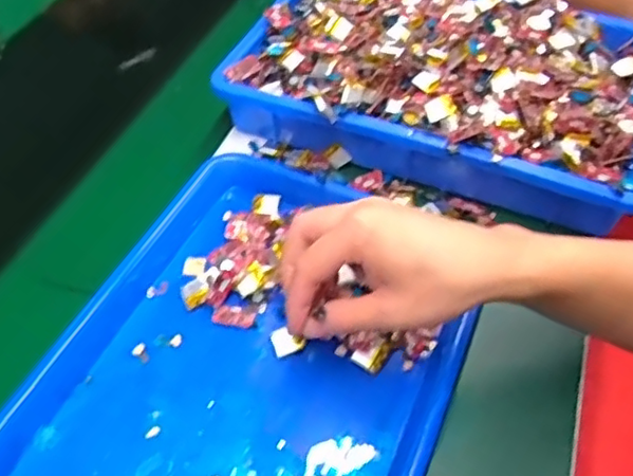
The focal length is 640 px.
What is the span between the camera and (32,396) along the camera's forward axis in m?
0.431

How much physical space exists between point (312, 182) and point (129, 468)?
0.245 meters

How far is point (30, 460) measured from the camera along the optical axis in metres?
0.411

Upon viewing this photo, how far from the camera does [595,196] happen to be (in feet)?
1.522

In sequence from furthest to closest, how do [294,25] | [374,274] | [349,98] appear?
[294,25] → [349,98] → [374,274]

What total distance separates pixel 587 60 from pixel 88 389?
47.9 centimetres

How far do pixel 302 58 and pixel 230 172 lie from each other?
12.5cm

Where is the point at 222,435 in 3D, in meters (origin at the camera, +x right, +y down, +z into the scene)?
(-0.059, 0.124, 0.414)

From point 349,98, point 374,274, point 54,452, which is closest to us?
point 374,274

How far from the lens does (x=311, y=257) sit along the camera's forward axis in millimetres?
363

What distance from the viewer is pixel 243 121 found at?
57.7 centimetres

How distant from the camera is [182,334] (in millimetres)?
463

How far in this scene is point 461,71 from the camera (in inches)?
20.71

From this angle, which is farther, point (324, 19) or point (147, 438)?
point (324, 19)

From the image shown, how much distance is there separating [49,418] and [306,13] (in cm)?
40.5

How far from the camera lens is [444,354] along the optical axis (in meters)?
0.429

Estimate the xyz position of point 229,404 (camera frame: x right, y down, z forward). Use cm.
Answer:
(-5.6, 10.8, 42.7)

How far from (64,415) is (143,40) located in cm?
111.0

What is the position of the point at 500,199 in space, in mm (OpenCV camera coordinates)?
(153, -32, 523)

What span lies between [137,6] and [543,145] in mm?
1080

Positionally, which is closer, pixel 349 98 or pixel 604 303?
pixel 604 303

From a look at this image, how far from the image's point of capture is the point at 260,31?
1.934ft
